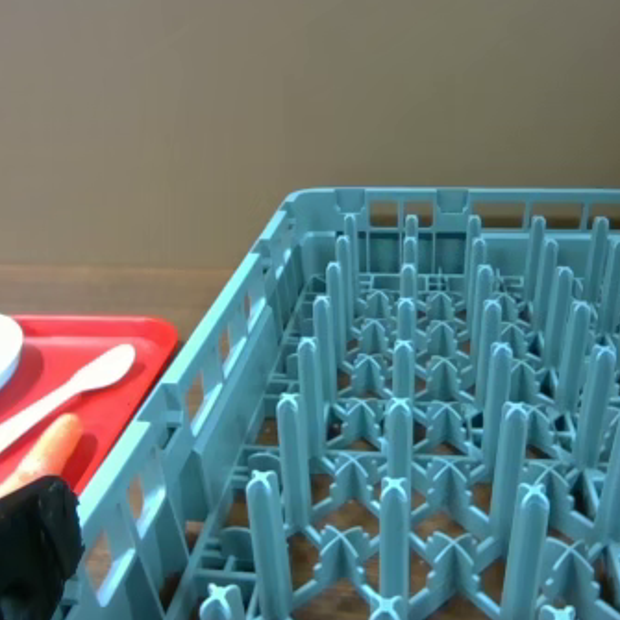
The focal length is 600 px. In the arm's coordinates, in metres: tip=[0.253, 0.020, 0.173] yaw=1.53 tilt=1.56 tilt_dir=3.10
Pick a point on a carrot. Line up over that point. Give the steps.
Carrot: at (56, 445)
Going straight down, the gripper lands: below the picture
Error right in the picture: about -0.190 m
Error up in the picture: about 0.216 m
Picture right, in the arm's axes = (cos(yaw), sin(yaw)) = (cos(1.53), sin(1.53)) = (0.041, 0.999)
Picture up, in the arm's axes = (-sin(yaw), cos(yaw)) = (-0.999, 0.041)
Move = error right * picture right + error up * picture up = -0.190 * (0.041, 0.999) + 0.216 * (-0.999, 0.041) = (-0.224, -0.181) m
Target = tip + move = (0.253, 0.020) + (-0.224, -0.181) = (0.029, -0.161) m
Distance to move = sqrt((-0.224)^2 + (-0.181)^2) = 0.288 m
Lined up already (within 0.02 m)? 0.288 >= 0.02, so no
